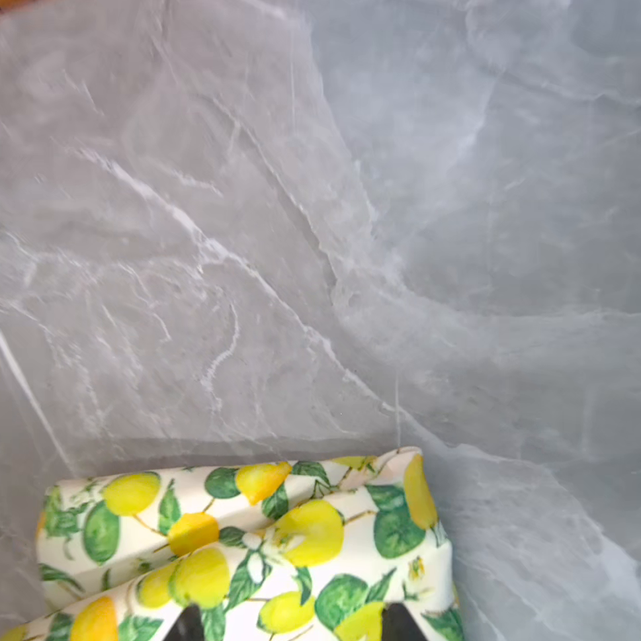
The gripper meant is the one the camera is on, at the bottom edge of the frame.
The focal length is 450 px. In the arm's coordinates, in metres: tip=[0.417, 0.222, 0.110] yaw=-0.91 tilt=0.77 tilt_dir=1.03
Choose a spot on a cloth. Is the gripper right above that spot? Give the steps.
Cloth: at (288, 546)
Where the gripper would land: (351, 574)
Error right in the picture ≈ -0.020 m
Error up in the picture ≈ 0.008 m
Picture right, in the arm's axes = (cos(yaw), sin(yaw)) = (cos(-0.91), sin(-0.91)) = (0.614, -0.790)
Picture up, in the arm's axes = (-sin(yaw), cos(yaw)) = (0.790, 0.614)
Move = error right × picture right + error up × picture up = -0.020 × (0.614, -0.790) + 0.008 × (0.790, 0.614) = (-0.006, 0.021) m
Target = tip + move = (0.417, 0.222) + (-0.006, 0.021) = (0.411, 0.243) m
Distance to move = √((-0.006)² + 0.021²) = 0.022 m
Lined up (within 0.02 m)? 0.022 ≥ 0.02, so no
